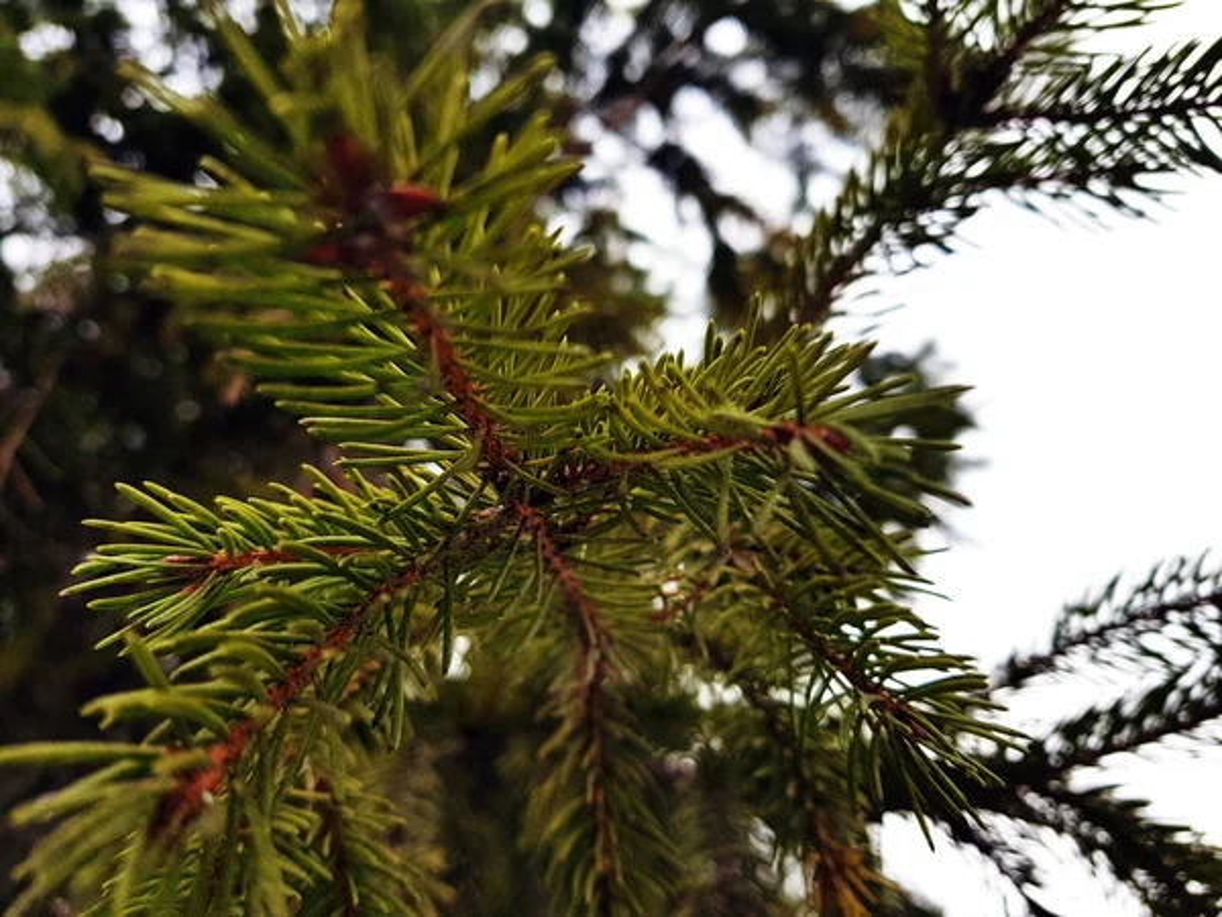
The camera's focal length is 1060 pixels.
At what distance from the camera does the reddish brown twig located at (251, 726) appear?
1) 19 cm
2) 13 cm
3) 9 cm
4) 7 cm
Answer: 1
